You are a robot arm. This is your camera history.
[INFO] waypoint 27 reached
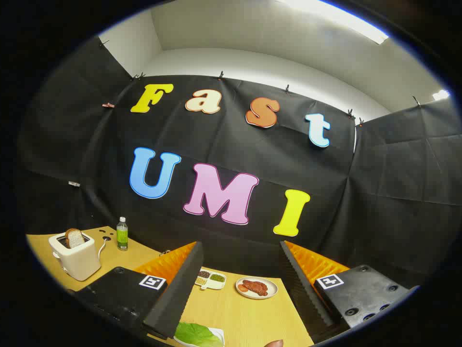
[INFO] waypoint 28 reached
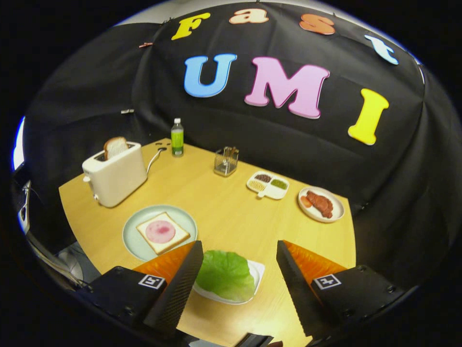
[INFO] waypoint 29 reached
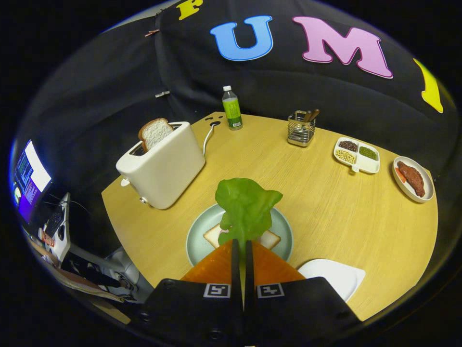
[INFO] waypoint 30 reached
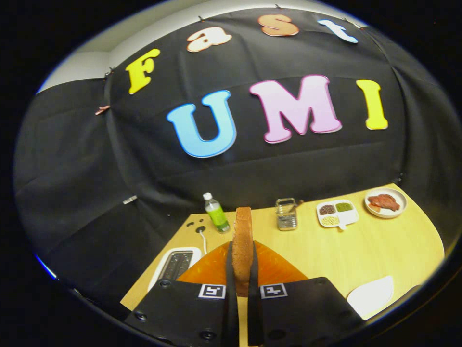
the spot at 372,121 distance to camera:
45.1 cm
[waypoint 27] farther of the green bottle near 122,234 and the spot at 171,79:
the spot at 171,79
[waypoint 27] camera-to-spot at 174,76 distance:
95.4 cm
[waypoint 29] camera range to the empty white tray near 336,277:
16.5 cm
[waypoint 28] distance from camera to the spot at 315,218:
42.2 cm
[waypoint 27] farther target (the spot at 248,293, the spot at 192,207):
the spot at 192,207
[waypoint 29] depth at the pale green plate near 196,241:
28.6 cm
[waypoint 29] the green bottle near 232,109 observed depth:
56.5 cm
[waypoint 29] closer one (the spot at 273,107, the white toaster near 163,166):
the white toaster near 163,166
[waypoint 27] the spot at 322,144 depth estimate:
83.8 cm
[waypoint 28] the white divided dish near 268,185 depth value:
57.1 cm
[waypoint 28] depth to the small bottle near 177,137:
70.5 cm
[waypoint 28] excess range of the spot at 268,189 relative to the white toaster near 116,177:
15.8 cm
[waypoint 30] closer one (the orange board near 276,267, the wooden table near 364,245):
the orange board
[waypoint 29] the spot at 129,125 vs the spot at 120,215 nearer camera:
the spot at 120,215
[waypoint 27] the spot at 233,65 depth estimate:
101.3 cm
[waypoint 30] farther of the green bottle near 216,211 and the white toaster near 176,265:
the green bottle
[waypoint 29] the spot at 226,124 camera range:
70.3 cm
